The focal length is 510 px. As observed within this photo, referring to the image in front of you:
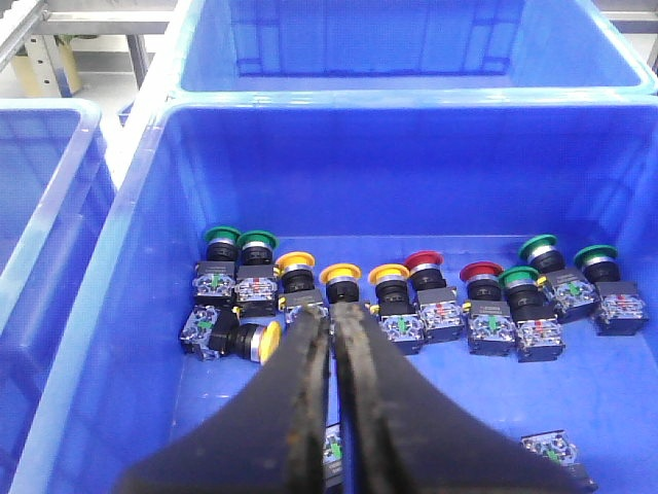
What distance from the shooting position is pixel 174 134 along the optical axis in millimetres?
401

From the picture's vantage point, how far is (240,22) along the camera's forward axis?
656mm

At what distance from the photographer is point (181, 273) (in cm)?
41.8

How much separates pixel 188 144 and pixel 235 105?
0.173 ft

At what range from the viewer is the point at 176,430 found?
381 mm

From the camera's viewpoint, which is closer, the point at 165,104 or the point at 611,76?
the point at 165,104

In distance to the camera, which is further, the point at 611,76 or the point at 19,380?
the point at 611,76

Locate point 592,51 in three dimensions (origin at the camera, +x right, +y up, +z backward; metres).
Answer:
(0.261, 0.172, -0.508)

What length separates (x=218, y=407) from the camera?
394 millimetres

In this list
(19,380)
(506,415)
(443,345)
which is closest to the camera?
(19,380)

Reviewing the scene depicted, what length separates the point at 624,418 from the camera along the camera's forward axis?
39.5 centimetres

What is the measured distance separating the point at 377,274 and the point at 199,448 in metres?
0.40

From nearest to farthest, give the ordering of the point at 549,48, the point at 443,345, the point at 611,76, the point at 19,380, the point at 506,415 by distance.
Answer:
the point at 19,380 < the point at 506,415 < the point at 443,345 < the point at 611,76 < the point at 549,48

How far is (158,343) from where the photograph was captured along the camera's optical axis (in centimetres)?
36.1

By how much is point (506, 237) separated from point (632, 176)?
123 mm

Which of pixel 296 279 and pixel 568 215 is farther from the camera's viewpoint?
pixel 568 215

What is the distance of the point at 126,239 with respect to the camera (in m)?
0.31

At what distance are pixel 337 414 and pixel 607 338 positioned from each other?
24.4 cm

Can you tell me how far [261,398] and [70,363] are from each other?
0.712 ft

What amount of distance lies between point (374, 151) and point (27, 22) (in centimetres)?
78.6

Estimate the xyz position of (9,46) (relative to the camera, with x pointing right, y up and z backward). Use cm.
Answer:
(-52.2, 29.2, -83.3)

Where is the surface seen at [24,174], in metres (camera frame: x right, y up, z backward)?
(-0.264, 0.044, -0.442)

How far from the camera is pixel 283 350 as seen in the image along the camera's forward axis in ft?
0.30
